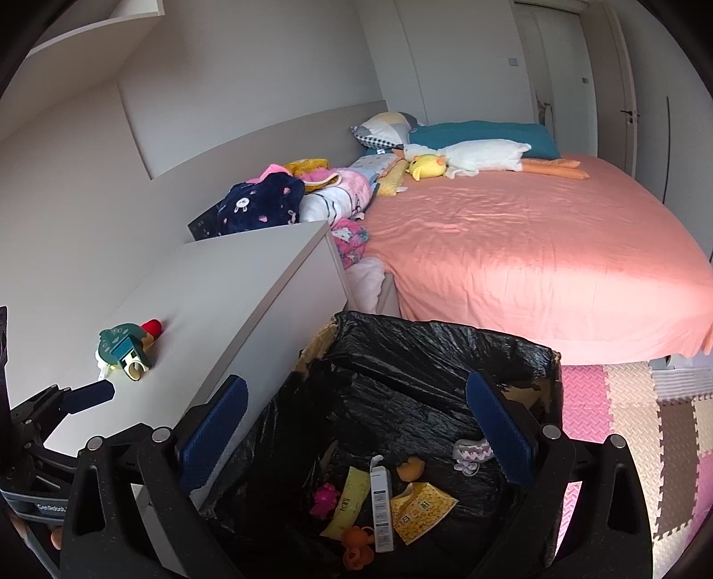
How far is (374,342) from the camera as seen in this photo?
39.0 centimetres

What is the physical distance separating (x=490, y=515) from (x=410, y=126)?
2.125 m

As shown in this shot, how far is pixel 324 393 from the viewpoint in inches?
15.27

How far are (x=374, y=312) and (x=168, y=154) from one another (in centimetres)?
75.3

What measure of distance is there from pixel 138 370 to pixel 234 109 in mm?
934

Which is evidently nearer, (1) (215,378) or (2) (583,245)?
(1) (215,378)

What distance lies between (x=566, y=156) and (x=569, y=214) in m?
0.981

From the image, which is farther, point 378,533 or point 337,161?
point 337,161

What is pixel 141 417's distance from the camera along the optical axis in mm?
218

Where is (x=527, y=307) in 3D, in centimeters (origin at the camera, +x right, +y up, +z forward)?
(51.6, -2.0, 71.7)

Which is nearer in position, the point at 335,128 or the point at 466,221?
the point at 466,221

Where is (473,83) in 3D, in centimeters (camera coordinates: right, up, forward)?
(112.3, 210.7, 185.5)

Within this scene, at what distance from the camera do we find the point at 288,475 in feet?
1.060

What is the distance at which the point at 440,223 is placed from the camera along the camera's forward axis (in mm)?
926

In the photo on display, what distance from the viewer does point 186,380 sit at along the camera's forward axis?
0.250 metres

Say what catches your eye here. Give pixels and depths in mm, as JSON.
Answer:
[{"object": "bin", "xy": [446, 352], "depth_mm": 338}]

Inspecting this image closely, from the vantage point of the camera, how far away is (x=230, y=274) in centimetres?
40.8

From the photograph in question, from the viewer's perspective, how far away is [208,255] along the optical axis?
1.659 ft
